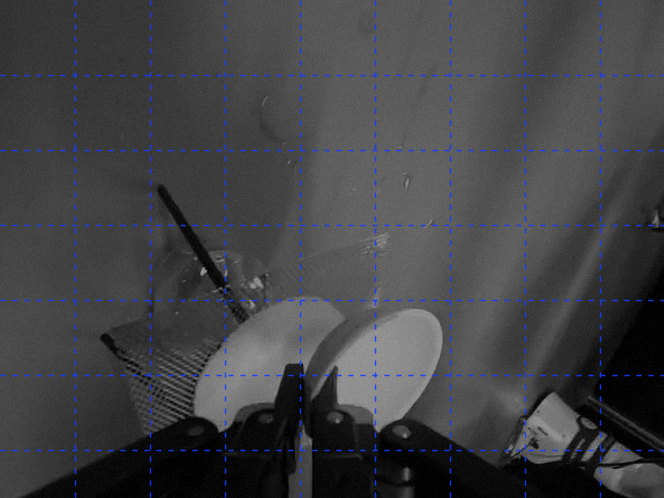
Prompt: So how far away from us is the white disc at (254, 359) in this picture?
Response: Approximately 0.171 m.

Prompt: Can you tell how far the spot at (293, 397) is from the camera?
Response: Approximately 0.123 m.

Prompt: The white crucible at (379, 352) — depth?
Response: Approximately 0.173 m.

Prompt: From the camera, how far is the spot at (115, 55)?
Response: Approximately 0.209 m.

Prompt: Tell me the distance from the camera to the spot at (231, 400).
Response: Approximately 0.170 m.

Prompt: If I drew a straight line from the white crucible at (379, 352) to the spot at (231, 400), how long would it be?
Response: Approximately 0.066 m.

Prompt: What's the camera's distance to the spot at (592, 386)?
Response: Approximately 1.545 m.

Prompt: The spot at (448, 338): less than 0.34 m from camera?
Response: No.

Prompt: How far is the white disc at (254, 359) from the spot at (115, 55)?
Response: Approximately 0.174 m.

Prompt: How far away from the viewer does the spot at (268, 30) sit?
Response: Approximately 0.251 m.

